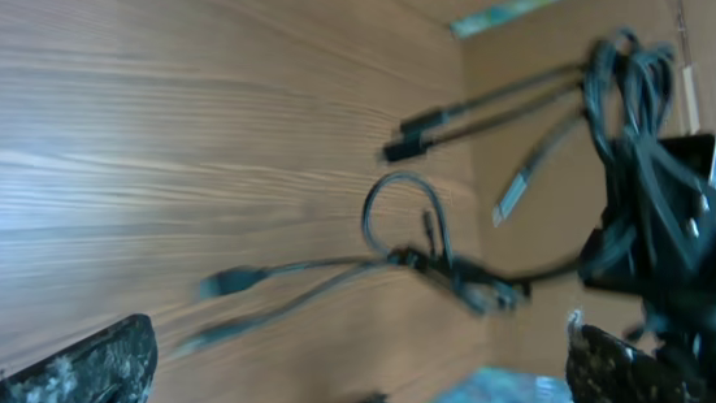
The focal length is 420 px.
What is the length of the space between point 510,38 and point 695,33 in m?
0.36

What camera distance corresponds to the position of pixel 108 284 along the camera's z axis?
0.44 m

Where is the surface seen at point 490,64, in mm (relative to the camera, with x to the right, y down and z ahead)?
(321, -332, 1004)

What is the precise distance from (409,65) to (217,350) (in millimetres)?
647

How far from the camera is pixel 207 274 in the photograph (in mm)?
513

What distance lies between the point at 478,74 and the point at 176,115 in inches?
29.97

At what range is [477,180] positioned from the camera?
102.5 cm

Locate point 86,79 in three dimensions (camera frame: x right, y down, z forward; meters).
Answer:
(-0.281, -0.126, 0.437)

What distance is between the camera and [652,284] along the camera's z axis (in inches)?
9.61

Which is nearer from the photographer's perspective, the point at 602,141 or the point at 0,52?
the point at 602,141

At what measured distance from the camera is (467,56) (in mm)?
1047

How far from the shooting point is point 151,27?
491 millimetres

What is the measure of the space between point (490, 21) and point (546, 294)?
2.126ft

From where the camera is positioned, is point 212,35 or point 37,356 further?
point 212,35

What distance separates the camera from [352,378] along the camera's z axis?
2.191 feet

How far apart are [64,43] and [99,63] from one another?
0.03 m

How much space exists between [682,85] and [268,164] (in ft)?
2.45

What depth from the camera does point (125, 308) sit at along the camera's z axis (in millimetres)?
444

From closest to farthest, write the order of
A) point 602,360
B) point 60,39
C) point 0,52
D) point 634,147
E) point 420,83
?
point 602,360
point 634,147
point 0,52
point 60,39
point 420,83

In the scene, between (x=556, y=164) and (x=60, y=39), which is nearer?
(x=60, y=39)

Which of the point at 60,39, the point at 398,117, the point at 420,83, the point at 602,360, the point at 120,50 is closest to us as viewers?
the point at 602,360

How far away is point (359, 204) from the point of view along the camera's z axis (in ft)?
2.36

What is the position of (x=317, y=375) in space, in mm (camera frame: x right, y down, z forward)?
(-58, 251, 619)
